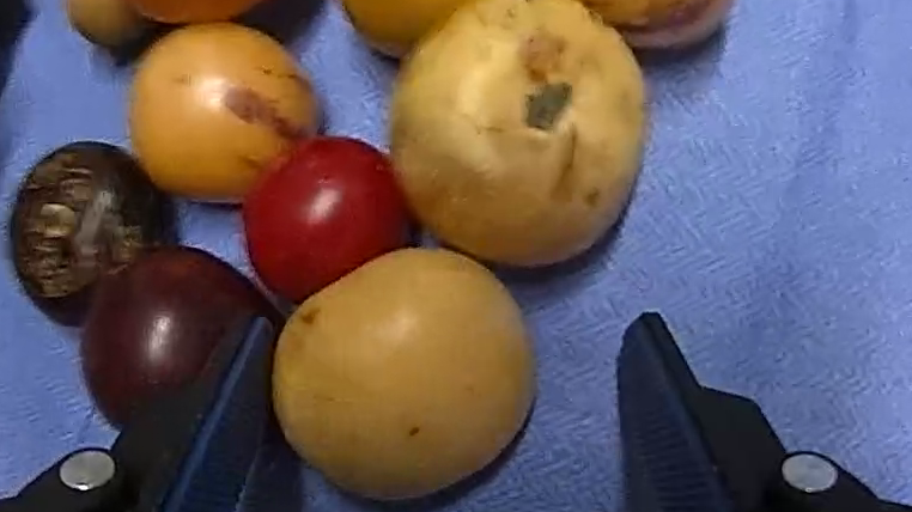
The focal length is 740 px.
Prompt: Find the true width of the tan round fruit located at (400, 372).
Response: 4.3cm

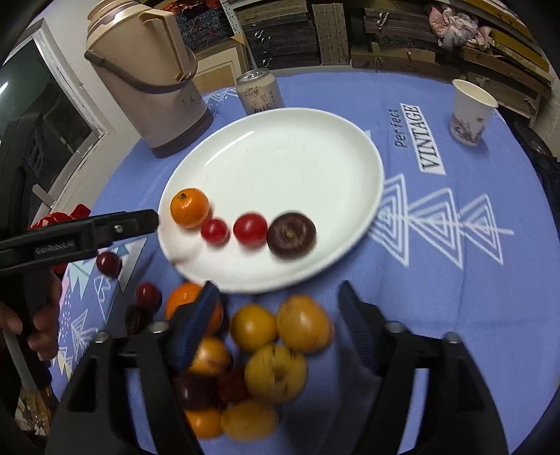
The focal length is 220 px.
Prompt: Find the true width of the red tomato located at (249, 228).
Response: 3.1cm

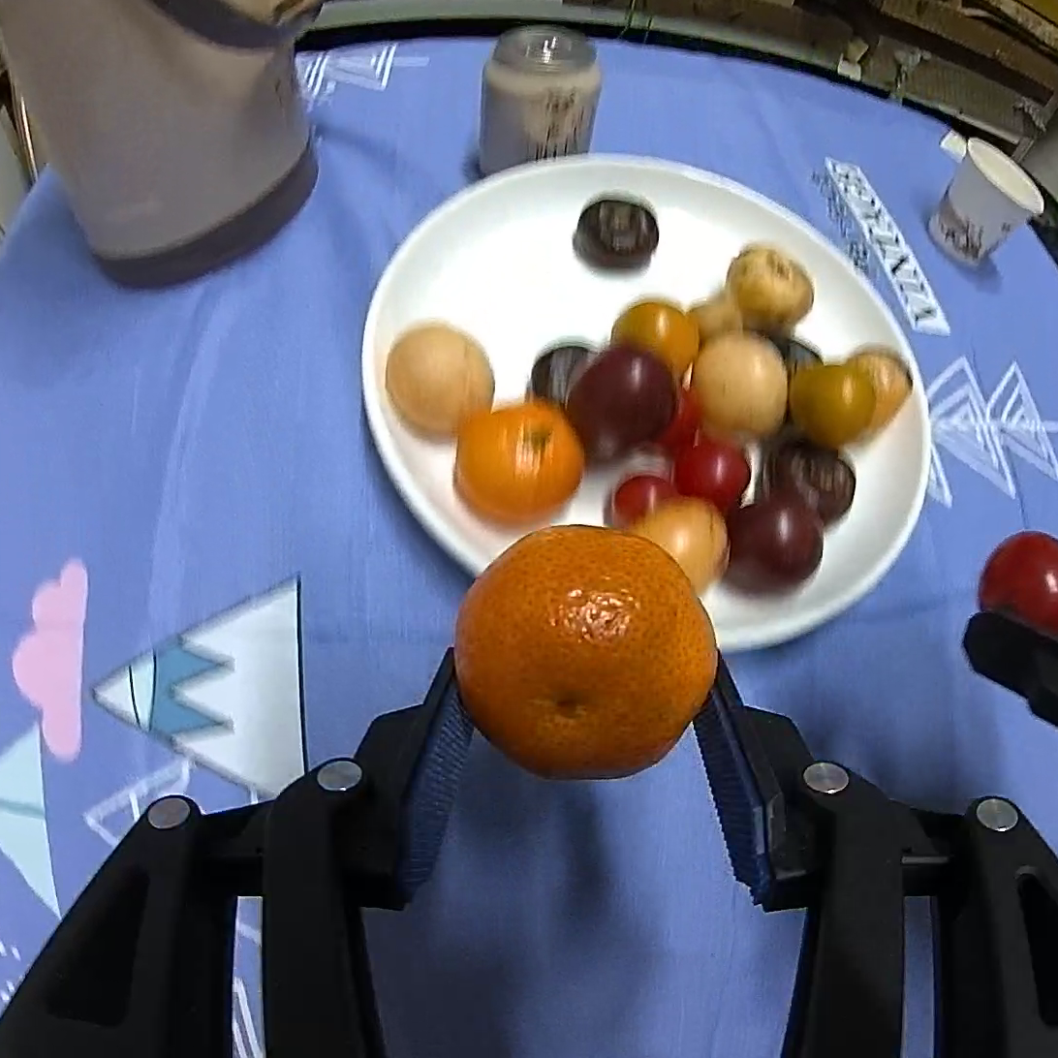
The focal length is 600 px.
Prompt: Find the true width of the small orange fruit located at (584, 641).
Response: 4.5cm

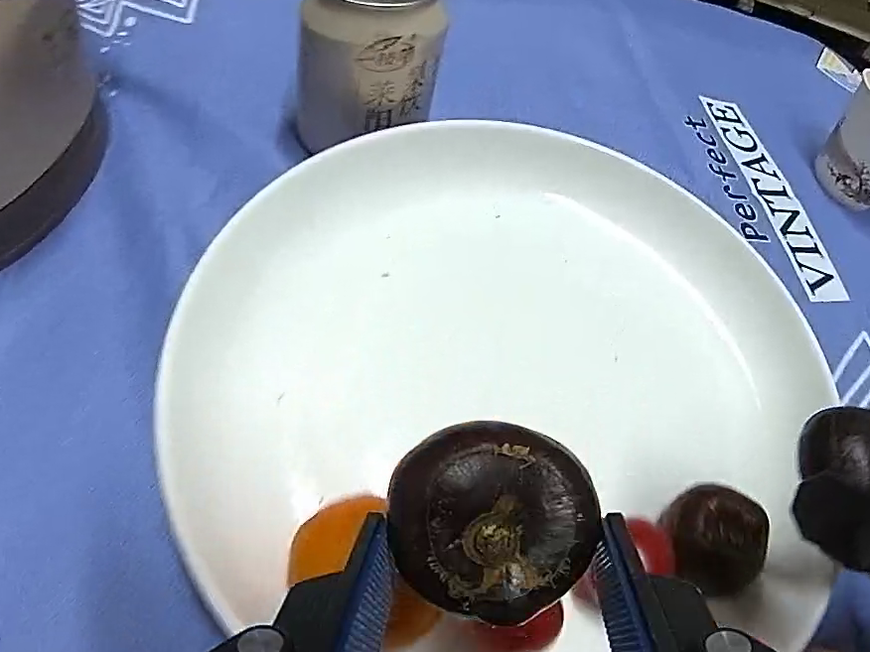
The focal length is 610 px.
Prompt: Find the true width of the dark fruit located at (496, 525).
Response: 4.0cm

